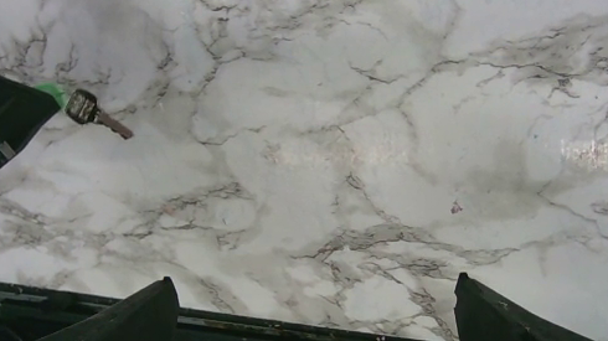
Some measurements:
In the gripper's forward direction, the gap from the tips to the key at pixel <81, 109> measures 0.22 meters.
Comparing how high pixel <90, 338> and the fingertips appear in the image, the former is lower.
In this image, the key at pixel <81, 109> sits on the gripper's left.
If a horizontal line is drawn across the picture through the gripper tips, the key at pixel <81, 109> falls above it.
